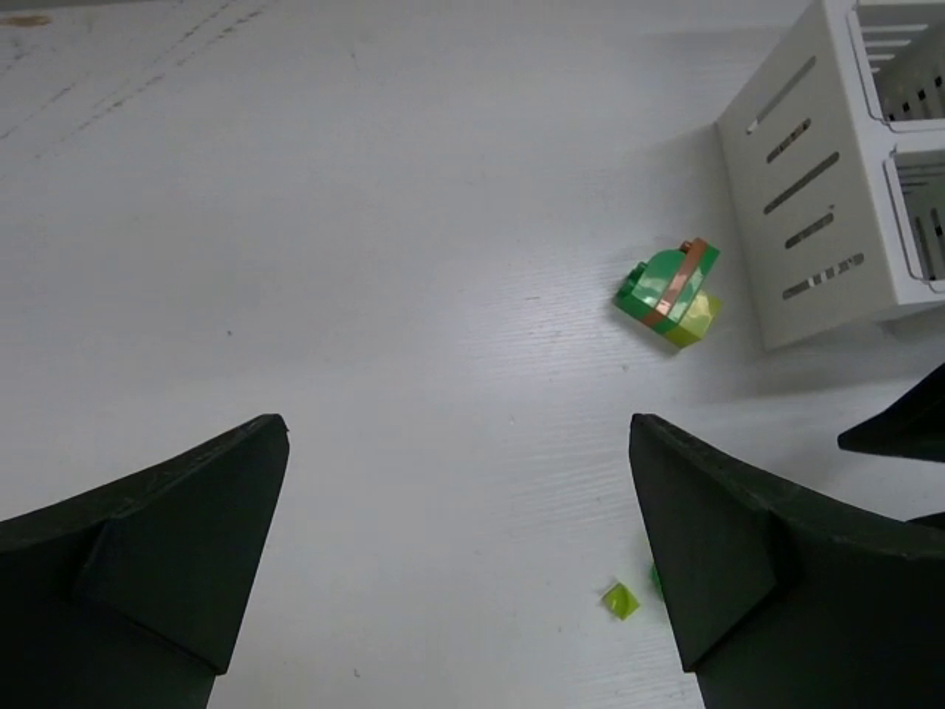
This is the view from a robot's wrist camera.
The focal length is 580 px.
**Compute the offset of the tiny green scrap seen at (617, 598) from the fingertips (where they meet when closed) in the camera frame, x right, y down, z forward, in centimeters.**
(9.9, 14.0, 23.0)

